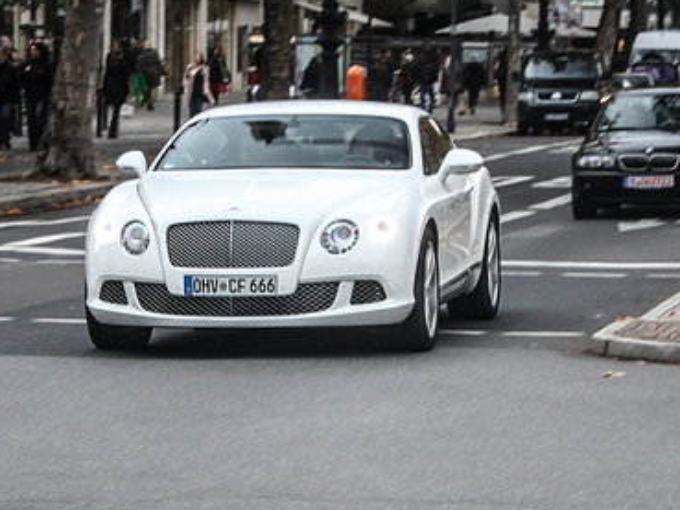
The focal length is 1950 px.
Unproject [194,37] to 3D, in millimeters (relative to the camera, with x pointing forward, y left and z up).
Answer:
(61410, 4596, 6867)

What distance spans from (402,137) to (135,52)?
36430 millimetres

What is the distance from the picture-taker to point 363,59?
48860mm

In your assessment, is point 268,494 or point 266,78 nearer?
point 268,494

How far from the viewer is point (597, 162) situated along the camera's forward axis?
844 inches

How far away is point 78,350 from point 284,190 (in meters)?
1.55

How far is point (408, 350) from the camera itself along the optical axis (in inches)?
431

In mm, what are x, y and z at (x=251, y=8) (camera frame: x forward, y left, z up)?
(65954, 2998, 8372)

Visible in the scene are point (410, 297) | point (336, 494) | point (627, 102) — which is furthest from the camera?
point (627, 102)

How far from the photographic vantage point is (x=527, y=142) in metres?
41.2

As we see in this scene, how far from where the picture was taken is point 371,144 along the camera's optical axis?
1172cm

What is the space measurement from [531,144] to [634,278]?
25.1 m

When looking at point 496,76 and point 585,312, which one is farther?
point 496,76

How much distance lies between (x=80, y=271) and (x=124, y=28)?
137ft

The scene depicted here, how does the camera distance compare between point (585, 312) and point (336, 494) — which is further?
point (585, 312)

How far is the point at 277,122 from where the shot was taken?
11.9 m

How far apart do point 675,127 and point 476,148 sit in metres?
16.9

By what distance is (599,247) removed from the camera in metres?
18.2

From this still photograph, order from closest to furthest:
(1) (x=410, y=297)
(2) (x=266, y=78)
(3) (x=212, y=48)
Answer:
(1) (x=410, y=297)
(2) (x=266, y=78)
(3) (x=212, y=48)

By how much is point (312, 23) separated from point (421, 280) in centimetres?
5493

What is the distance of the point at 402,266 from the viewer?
10512 mm

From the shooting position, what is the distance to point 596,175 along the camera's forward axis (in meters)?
21.4

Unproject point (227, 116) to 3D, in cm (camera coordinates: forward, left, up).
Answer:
(1214, 70, 86)
